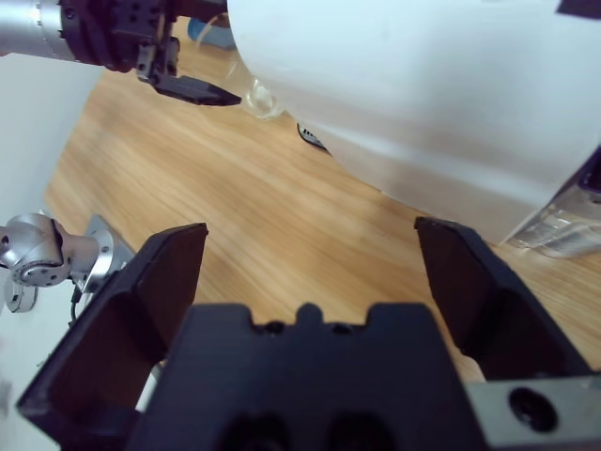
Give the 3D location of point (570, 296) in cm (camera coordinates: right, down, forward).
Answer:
(22.0, 4.8, 22.9)

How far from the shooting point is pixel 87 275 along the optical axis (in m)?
0.49

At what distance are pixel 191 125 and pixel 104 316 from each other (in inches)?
19.50

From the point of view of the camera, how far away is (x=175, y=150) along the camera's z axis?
1.619 feet

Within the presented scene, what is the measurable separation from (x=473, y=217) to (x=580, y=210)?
0.09 metres

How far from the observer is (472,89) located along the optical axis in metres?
0.10

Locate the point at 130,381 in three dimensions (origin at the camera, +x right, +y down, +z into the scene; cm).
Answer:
(-4.8, 3.8, 7.4)

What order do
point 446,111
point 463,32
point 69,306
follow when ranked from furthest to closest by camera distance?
1. point 69,306
2. point 446,111
3. point 463,32

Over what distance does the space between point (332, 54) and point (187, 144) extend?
0.42m

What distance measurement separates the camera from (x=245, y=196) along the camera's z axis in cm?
40.5

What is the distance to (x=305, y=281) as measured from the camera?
0.34m

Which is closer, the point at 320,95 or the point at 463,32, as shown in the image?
the point at 463,32

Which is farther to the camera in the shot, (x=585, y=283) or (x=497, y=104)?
(x=585, y=283)

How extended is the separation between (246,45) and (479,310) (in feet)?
0.60

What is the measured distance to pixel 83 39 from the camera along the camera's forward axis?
24.8 cm

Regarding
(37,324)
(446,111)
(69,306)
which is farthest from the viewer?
(37,324)

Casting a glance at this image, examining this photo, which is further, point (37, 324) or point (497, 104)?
point (37, 324)

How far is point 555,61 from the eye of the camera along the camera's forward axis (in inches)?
3.24

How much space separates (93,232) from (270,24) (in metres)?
0.56

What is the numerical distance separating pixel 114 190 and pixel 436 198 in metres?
0.60

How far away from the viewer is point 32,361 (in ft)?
2.00

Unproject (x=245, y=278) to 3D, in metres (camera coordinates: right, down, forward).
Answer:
(-0.086, 0.055, 0.383)

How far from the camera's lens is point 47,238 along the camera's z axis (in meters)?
0.42
